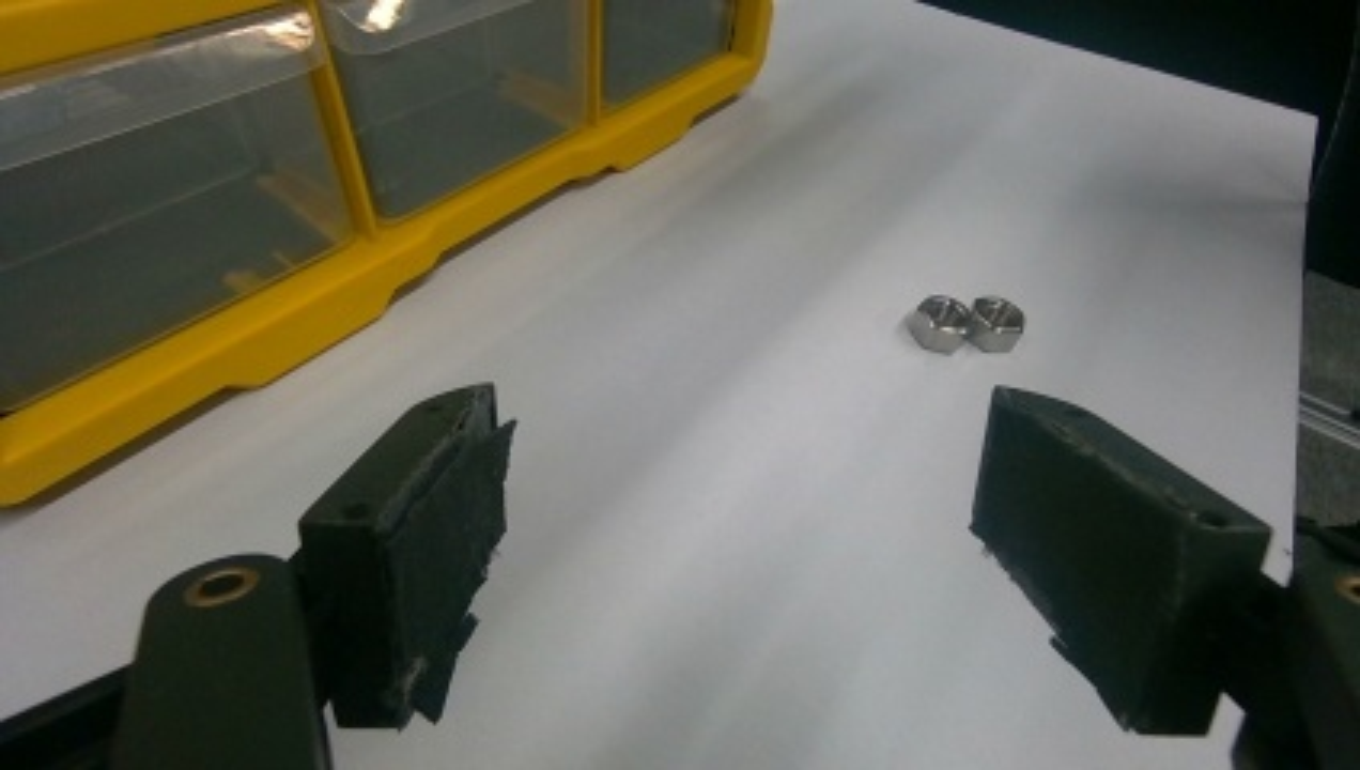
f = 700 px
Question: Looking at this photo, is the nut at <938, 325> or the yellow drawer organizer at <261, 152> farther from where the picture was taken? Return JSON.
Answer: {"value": "nut"}

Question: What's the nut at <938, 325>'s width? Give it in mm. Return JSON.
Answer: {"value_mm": 23}

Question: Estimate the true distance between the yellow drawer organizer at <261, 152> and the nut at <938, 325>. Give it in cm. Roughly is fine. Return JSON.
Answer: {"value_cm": 24}

